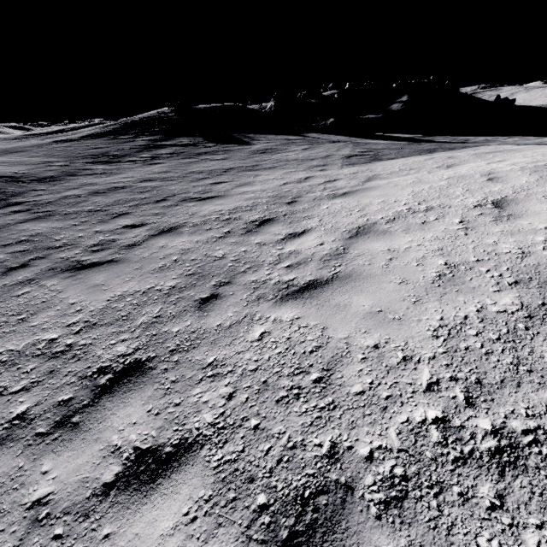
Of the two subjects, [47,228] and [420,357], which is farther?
[47,228]

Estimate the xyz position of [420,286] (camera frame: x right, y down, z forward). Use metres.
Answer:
(1.67, 0.15, 3.10)

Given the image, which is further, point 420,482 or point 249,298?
point 249,298

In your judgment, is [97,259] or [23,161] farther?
[23,161]

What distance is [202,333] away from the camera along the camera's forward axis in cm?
320

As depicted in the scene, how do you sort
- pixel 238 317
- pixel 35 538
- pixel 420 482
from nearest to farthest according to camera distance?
pixel 420 482 < pixel 35 538 < pixel 238 317

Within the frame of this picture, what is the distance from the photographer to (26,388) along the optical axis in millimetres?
2756

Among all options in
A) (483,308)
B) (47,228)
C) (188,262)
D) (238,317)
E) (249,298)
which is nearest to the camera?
(483,308)

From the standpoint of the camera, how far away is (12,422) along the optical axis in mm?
2445

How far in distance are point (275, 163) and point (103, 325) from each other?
10.6 m

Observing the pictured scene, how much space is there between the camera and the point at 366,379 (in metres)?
2.27

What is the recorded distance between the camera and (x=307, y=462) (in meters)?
1.84

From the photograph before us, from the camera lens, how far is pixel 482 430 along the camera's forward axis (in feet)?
5.88

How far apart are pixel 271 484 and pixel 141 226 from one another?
6268 mm

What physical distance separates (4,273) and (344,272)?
5.90 m

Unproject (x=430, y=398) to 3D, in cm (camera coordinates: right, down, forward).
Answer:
(117, 93, 203)

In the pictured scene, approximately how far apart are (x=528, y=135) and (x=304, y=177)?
69.4 m

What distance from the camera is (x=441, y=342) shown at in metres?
2.42

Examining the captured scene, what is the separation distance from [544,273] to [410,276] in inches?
49.6

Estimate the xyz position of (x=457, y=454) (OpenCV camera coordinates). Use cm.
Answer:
(115, 113, 171)

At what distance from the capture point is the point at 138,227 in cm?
654

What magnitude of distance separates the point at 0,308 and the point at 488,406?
5.96 metres

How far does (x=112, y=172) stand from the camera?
39.7 ft
